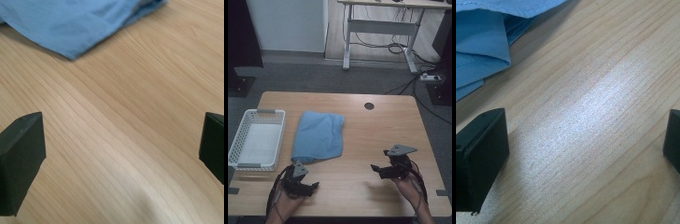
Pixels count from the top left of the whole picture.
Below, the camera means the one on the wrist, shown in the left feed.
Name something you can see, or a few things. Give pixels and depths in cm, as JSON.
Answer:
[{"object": "cloth", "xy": [70, 22], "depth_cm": 24.8}]

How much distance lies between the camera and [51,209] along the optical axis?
14.7cm

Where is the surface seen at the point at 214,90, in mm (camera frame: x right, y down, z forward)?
(108, -23, 219)

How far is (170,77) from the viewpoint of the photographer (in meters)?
0.23

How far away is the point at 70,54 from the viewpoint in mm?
231

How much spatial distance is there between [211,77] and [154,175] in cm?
13.4

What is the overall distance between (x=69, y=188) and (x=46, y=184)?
0.062 ft

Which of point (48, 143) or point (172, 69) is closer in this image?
point (48, 143)

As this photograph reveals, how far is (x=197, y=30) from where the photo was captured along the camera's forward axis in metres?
0.28

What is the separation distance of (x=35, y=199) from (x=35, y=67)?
14.2 cm

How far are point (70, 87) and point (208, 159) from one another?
6.15 inches

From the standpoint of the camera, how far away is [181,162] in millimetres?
172

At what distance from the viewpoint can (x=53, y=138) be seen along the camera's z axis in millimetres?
179

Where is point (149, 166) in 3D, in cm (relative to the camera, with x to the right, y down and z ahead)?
(3.0, 4.5, 16.9)

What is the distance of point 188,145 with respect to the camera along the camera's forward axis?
181 mm

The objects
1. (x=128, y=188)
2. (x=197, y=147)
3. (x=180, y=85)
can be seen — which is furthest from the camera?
(x=180, y=85)

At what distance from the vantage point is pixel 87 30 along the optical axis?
9.43 inches

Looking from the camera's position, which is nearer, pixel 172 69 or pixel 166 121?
pixel 166 121
